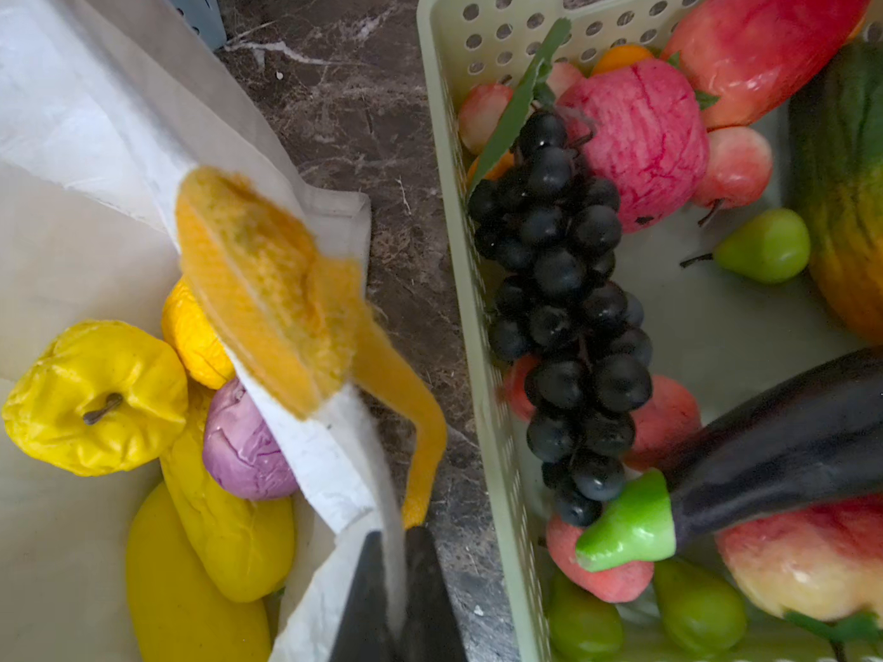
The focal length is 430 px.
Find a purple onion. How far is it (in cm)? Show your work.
Pixel: (245, 443)
Opposite edges: (212, 399), (265, 500)
Span in pixels = √((265 − 212)² + (500 − 399)²) = 114 px
Real span ≈ 4.7 cm
Distance from the camera = focal length × real span / span in pixels = 430 × 4.7 / 114 = 17.7 cm
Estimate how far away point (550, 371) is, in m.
0.16
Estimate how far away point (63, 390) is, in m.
0.17
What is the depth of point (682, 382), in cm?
21.1
